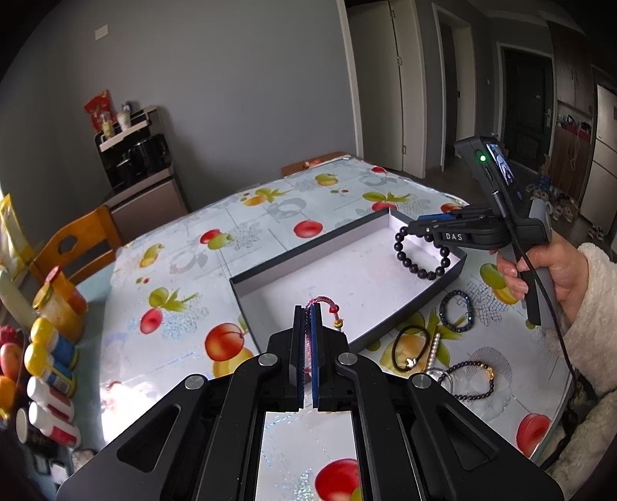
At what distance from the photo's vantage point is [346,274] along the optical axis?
1.120 feet

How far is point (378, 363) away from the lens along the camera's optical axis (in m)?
0.233

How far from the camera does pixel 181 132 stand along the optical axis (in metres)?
1.070

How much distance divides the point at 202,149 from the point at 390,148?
187.1 centimetres

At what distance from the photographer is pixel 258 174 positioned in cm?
145.4

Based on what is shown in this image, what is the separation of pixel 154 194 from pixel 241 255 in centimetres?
77.8

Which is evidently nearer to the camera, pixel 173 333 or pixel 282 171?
pixel 173 333

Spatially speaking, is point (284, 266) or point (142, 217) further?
point (142, 217)

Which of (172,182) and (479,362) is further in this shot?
(172,182)

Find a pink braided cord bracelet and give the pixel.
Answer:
(332, 305)

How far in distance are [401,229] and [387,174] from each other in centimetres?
35.6

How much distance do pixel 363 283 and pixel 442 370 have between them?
16.2cm

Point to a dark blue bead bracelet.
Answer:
(456, 310)

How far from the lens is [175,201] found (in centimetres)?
95.0

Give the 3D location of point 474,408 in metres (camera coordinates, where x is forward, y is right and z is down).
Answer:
(0.163, 0.172, 0.160)

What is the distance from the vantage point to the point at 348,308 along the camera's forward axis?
295 millimetres

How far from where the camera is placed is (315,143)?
1.525 m

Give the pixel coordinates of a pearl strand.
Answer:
(433, 348)

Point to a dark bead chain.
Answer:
[472,379]

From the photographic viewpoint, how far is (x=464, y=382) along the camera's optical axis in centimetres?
18.9

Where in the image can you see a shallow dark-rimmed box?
(246,304)

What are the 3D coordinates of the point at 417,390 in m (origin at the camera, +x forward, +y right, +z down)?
(0.061, 0.034, 0.043)
